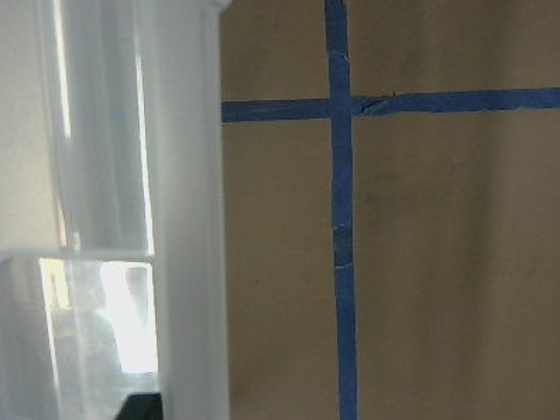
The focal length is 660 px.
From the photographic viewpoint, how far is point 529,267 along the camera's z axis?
335 mm

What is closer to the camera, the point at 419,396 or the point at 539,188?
the point at 539,188

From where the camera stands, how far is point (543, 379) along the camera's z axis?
0.36m

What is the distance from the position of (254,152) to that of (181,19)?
0.237 feet

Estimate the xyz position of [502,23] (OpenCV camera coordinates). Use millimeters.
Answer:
(102, -86, 292)

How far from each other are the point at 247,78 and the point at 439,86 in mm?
91

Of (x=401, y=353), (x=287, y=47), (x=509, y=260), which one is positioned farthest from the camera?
(x=401, y=353)

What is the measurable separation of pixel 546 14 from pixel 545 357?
0.18 metres

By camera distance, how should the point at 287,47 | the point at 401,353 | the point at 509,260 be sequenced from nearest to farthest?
1. the point at 287,47
2. the point at 509,260
3. the point at 401,353

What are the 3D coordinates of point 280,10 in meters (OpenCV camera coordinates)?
(0.000, -0.091, 0.296)

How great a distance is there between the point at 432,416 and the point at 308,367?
0.250ft

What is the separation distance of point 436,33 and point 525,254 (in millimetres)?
123

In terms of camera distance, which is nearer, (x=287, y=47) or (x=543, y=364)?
(x=287, y=47)

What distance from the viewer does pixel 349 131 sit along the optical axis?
1.033 feet

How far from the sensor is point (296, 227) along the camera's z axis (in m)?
0.34

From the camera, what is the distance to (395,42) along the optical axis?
0.978 ft

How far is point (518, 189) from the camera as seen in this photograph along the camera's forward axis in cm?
32.1

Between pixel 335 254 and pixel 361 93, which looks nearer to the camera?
pixel 361 93

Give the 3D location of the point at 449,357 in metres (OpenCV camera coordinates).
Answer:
(0.092, 0.080, 0.358)

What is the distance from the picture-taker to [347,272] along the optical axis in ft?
1.12

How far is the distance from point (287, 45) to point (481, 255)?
14.6 cm

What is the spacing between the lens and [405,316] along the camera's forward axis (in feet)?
1.15

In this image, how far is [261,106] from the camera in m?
0.31
